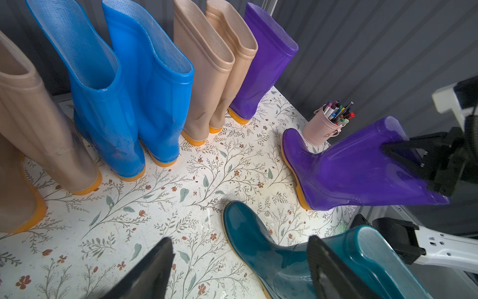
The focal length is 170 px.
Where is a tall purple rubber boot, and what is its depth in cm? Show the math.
Pixel: (349, 175)
Opposite edges: (362, 128), (366, 205)
Size in the image = sqrt((366 - 362)^2 + (205 - 128)^2) = 77 px
Actual size ≈ 15.6 cm
Depth = focal length * actual size / size in the image = 170 * 15.6 / 77 = 34.4 cm
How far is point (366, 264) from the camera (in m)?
0.158
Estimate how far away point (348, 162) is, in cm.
37.2
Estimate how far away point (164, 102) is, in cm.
24.7
